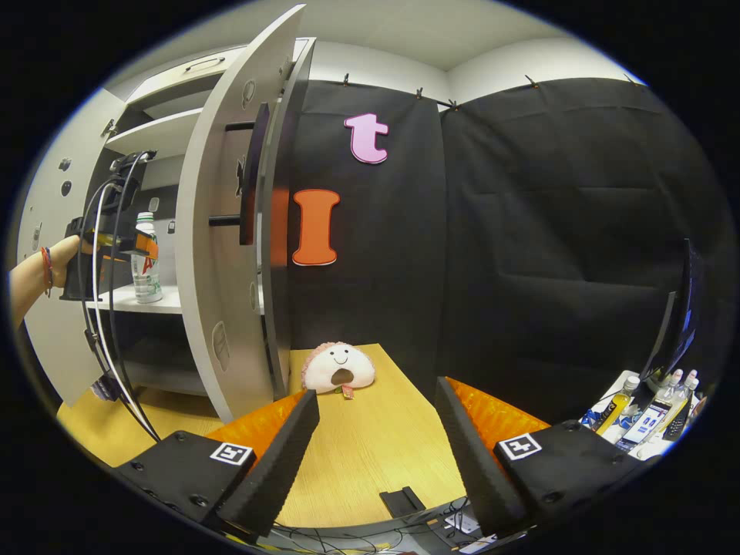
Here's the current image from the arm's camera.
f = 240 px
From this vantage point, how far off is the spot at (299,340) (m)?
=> Approx. 0.781 m.
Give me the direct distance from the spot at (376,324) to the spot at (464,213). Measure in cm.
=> Approx. 57.5 cm.
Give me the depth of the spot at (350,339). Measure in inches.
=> Approx. 32.9 in.
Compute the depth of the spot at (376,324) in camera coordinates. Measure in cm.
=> Approx. 85.0 cm.
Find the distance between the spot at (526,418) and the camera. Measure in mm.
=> Approx. 68 mm.
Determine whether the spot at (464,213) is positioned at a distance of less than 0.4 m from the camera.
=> No.
